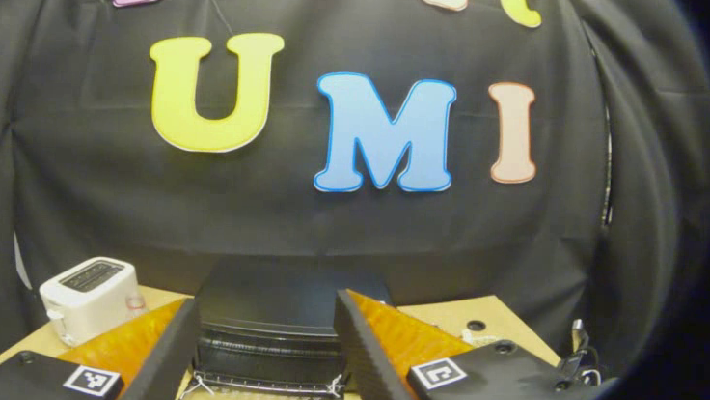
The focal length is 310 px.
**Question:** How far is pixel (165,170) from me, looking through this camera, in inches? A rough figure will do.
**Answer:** Approximately 26 inches

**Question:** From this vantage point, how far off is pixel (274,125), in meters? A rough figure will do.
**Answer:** Approximately 0.69 meters

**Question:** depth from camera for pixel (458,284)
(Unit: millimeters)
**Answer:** Approximately 894 millimeters

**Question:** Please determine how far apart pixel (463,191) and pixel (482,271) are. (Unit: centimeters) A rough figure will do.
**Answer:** Approximately 31 centimeters

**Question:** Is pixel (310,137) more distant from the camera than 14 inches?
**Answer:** Yes

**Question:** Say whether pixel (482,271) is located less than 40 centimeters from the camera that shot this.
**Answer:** No

